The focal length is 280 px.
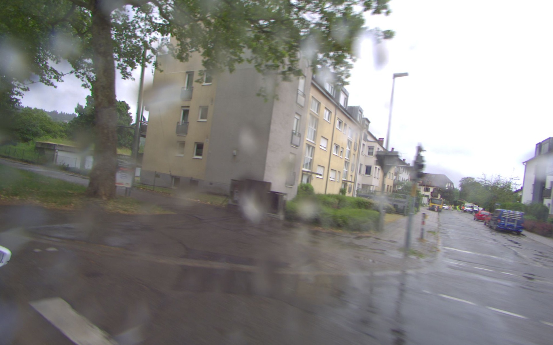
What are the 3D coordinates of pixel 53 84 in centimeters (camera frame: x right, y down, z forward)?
(-1432, -589, 1817)

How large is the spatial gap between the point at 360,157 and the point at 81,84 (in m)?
34.3

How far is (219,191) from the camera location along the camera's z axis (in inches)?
735

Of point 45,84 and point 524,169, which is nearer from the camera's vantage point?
point 45,84

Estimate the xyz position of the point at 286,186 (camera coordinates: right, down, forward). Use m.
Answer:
(0.58, 0.40, 19.50)

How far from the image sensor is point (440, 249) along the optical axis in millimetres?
10546

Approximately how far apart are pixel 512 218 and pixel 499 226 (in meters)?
1.18

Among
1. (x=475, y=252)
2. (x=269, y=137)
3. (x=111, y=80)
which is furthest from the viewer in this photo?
(x=269, y=137)

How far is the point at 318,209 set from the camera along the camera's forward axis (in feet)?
38.1

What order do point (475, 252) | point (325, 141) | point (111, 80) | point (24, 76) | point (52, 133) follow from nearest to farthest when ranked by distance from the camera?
point (111, 80)
point (475, 252)
point (24, 76)
point (325, 141)
point (52, 133)

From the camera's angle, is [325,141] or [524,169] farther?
[524,169]

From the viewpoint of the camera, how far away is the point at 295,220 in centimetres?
1146

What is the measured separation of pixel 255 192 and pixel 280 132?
709cm

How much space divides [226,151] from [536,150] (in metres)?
51.6

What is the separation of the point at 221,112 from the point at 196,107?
405 cm

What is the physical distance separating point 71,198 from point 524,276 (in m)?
12.6

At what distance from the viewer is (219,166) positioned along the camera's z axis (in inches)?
741

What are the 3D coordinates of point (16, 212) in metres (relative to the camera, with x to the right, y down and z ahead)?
(-5.76, 0.68, 6.26)

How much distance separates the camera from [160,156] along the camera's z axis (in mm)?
23746

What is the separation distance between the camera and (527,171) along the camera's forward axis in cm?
4560

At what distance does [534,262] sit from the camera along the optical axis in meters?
10.8

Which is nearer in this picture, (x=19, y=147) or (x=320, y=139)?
(x=320, y=139)

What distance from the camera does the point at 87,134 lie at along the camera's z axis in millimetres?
55703
